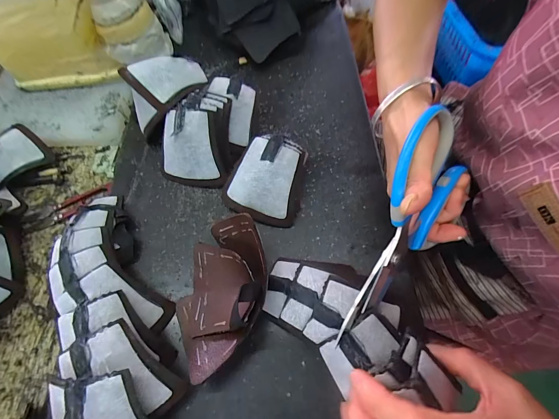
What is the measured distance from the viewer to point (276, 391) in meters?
0.236

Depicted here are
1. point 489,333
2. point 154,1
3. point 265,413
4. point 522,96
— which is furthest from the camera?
point 154,1

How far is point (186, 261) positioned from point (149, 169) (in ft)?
0.412

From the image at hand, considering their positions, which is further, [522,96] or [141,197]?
[141,197]

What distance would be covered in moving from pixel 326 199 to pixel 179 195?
15.8 centimetres

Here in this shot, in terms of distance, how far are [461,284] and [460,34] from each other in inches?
23.14

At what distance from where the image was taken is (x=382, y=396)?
0.158m

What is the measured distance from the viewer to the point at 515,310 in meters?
0.309

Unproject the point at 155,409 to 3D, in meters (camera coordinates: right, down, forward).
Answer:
(-0.090, 0.145, 0.216)

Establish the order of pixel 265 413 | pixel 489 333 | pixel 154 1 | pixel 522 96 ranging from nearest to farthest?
pixel 522 96 → pixel 265 413 → pixel 489 333 → pixel 154 1

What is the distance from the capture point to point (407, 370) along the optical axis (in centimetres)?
17.3

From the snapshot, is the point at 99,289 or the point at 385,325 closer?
the point at 385,325

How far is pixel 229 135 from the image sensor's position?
0.325 metres

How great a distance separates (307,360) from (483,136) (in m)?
0.235

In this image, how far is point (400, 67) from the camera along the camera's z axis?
25.4cm

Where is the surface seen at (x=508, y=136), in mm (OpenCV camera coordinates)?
(168, -54, 219)

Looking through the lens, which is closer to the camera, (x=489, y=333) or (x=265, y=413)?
(x=265, y=413)

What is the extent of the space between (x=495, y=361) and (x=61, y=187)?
563 millimetres

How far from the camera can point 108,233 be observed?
0.949 ft

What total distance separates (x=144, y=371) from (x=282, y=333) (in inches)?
4.21

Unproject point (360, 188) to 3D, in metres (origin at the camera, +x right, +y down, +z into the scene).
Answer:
(0.086, -0.023, 0.318)

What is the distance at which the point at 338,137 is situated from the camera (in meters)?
0.352

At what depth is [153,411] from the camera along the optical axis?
215 millimetres
